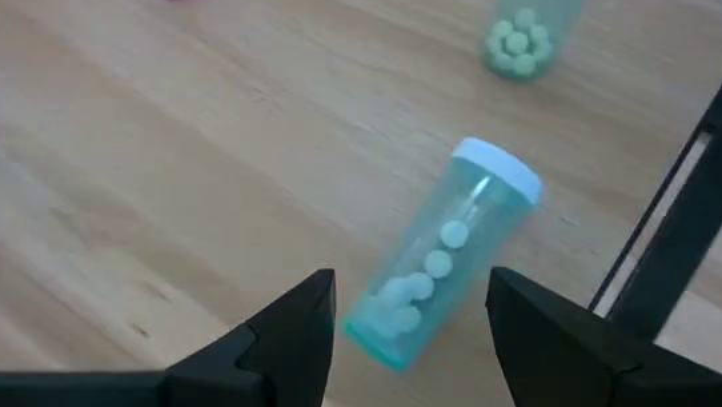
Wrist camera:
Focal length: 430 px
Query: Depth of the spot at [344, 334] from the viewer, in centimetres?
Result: approx. 12.5 cm
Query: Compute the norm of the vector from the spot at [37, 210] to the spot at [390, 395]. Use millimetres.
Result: approx. 314 mm
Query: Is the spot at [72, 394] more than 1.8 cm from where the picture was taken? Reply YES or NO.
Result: YES
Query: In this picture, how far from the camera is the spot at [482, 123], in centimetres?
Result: approx. 13.1 cm
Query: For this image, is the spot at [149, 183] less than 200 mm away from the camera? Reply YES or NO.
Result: YES
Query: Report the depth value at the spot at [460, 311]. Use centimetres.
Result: approx. 12.2 cm
